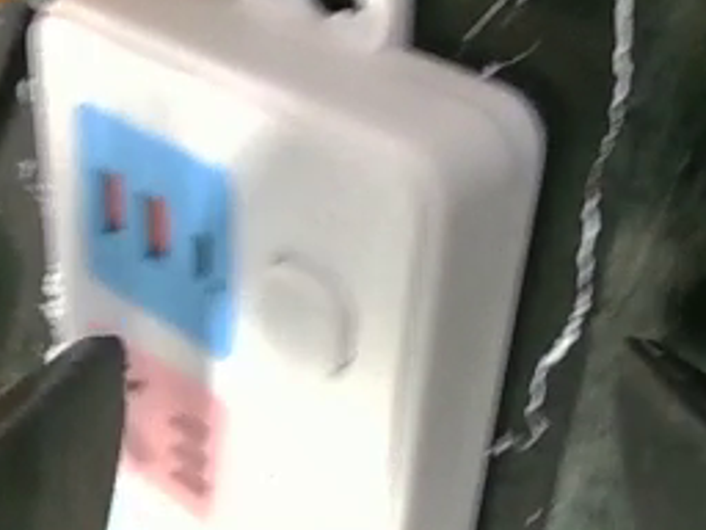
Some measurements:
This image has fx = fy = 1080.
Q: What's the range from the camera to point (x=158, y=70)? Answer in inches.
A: Seen from the camera, point (x=158, y=70) lies at a depth of 5.9 in.
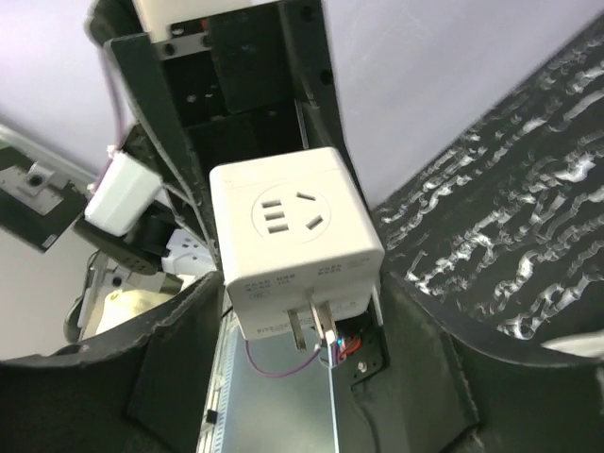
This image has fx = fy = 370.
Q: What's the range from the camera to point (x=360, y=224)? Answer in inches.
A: Seen from the camera, point (x=360, y=224) lies at a depth of 5.4 in.
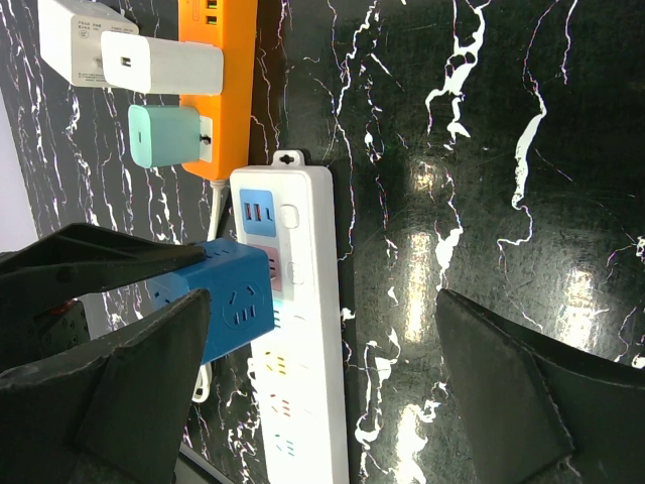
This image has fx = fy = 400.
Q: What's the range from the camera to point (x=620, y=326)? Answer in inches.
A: Seen from the camera, point (x=620, y=326) lies at a depth of 7.7 in.
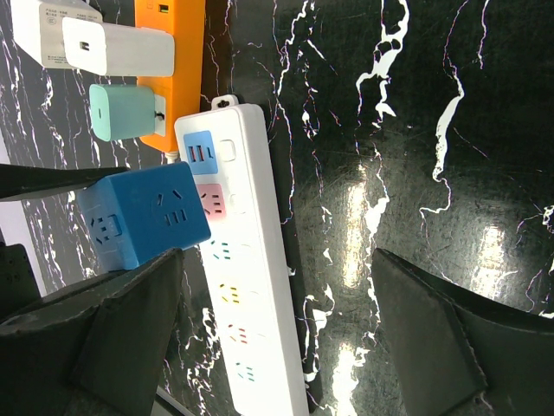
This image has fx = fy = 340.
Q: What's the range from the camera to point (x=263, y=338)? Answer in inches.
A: Seen from the camera, point (x=263, y=338) lies at a depth of 11.6 in.
